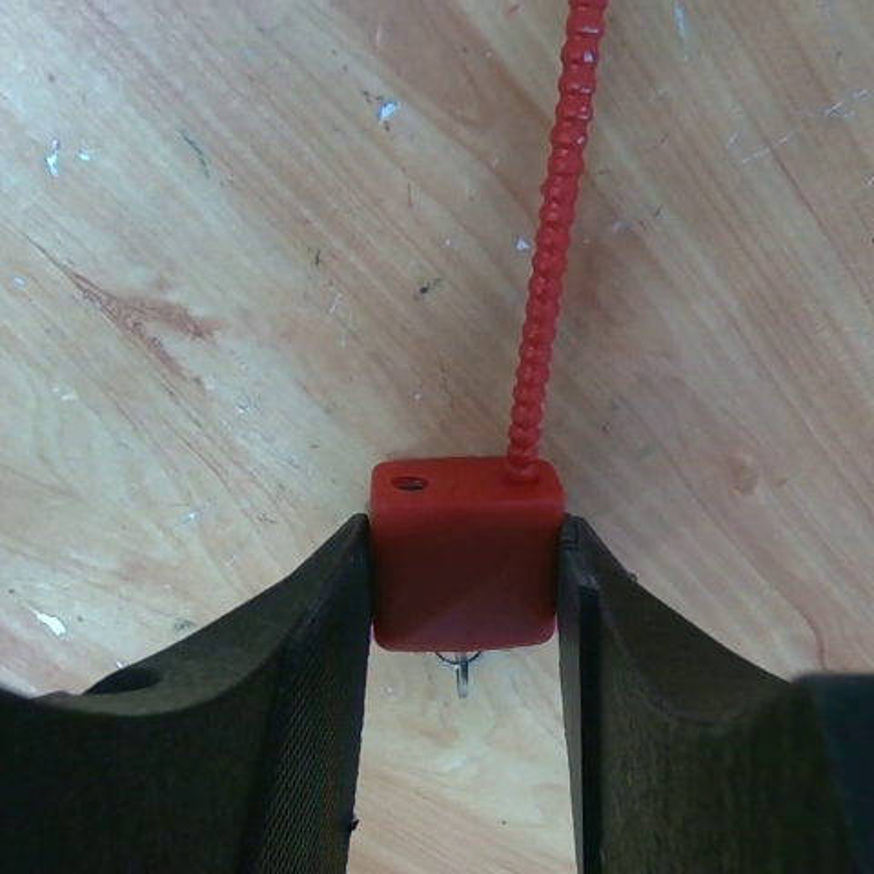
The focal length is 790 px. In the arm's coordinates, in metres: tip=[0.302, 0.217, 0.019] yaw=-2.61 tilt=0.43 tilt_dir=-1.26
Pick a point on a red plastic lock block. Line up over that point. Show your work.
Red plastic lock block: pixel (463, 527)
Spot straight below the gripper: (471, 535)
Offset right in the image ≈ -0.002 m
Offset up in the image ≈ 0.012 m
Image right, in the arm's axes = (cos(yaw), sin(yaw)) = (cos(-2.61), sin(-2.61)) = (-0.862, -0.507)
Image up, in the arm's axes = (-sin(yaw), cos(yaw)) = (0.507, -0.862)
Move = offset right × image right + offset up × image up = -0.002 × (-0.862, -0.507) + 0.012 × (0.507, -0.862) = (0.008, -0.009) m
Target = tip + move = (0.302, 0.217) + (0.008, -0.009) = (0.310, 0.208) m
Length of the move = √(0.008² + (-0.009)²) = 0.012 m
Lined up before the move (within 0.02 m)? 0.012 < 0.02, so yes
